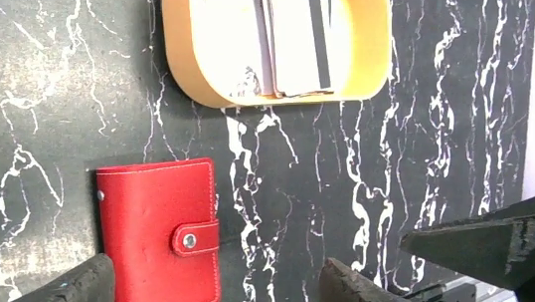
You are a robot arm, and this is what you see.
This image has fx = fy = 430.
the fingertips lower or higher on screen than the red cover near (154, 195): lower
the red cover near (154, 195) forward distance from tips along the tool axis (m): 0.09
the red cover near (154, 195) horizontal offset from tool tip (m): 0.04 to the left
